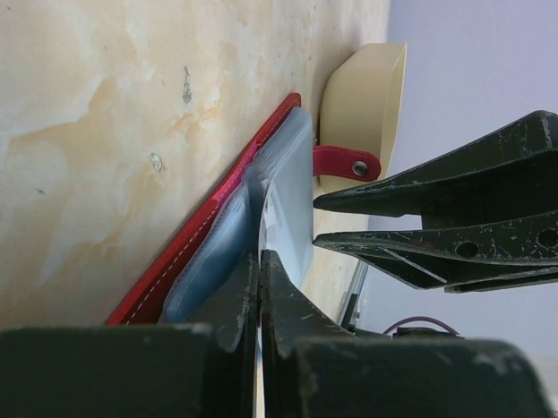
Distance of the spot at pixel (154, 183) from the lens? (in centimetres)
10.5
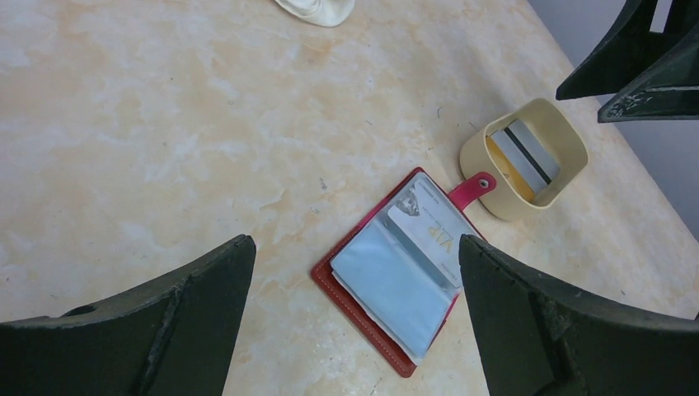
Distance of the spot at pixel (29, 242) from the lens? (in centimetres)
19.0
